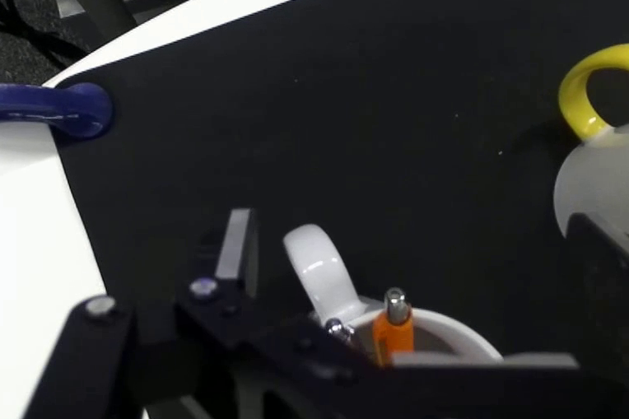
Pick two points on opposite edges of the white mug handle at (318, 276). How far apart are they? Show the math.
True size ≈ 1.8 cm
Opposite edges: (303, 285), (344, 264)
Size in pixels = √((344 − 303)² + (285 − 264)²) = 46 px
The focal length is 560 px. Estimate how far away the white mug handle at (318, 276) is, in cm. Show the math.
Distance = focal length × true size / size in pixels = 560 × 1.8 / 46 = 21.9 cm
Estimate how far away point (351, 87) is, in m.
0.32
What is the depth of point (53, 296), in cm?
29.0
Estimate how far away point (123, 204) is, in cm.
29.8
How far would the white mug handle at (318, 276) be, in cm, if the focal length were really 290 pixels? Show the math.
Distance = focal length × true size / size in pixels = 290 × 1.8 / 46 = 11.3 cm
